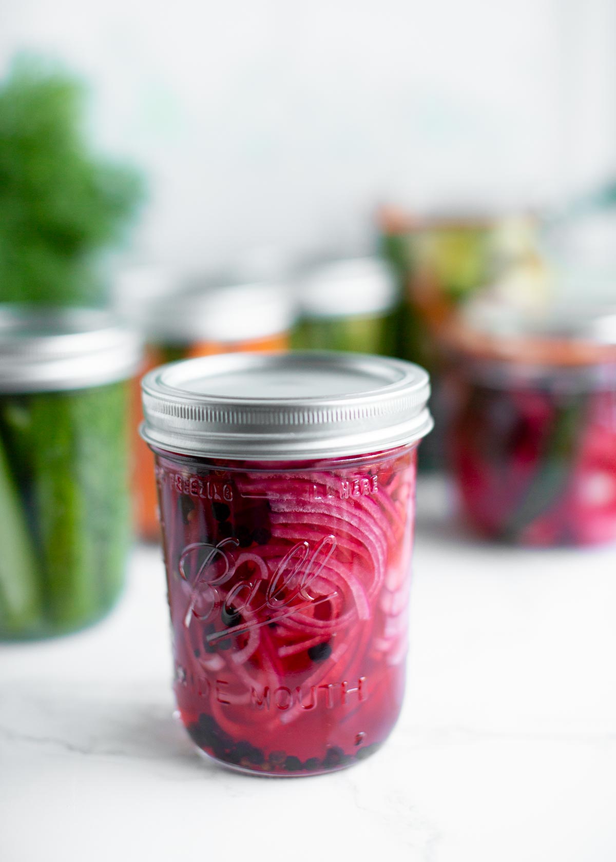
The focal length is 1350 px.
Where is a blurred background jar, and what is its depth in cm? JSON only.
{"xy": [192, 336], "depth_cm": 59.4}
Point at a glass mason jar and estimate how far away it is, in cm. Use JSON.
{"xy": [287, 550], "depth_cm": 41.9}
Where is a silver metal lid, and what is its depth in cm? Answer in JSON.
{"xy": [286, 406], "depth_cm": 41.8}
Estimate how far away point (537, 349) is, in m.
0.598
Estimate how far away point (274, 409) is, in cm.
41.8
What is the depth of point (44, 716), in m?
0.486
